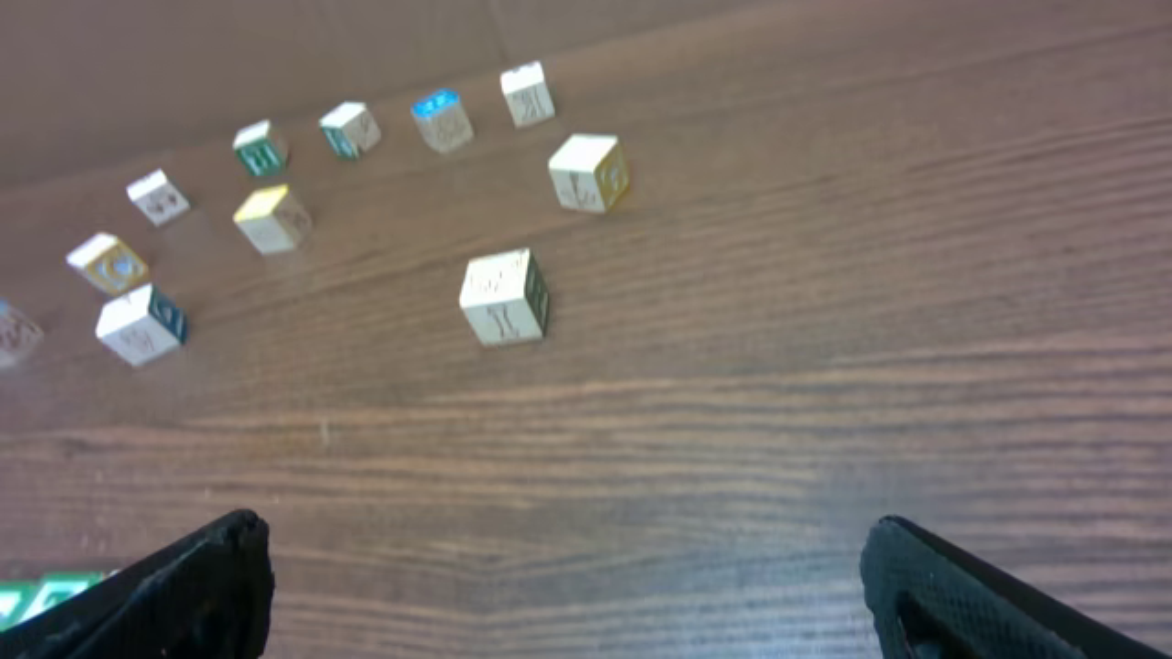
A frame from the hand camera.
I'm wondering whether the small cube seen at (502, 293) is less wide than 10 centimeters. Answer: Yep
Estimate depth: the small cube seen at (502, 293). Report lengths in cm. Answer: 25.7
